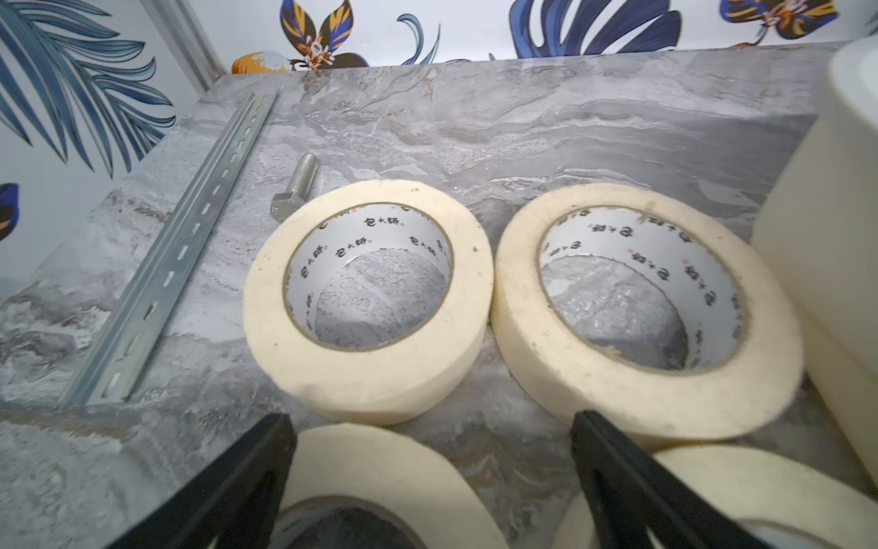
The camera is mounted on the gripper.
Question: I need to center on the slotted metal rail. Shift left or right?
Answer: Left.

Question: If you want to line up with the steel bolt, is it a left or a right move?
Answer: Left.

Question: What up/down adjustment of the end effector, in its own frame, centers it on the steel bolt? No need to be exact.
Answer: 3 cm up.

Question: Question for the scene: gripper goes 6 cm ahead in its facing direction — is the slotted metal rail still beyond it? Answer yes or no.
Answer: Yes.

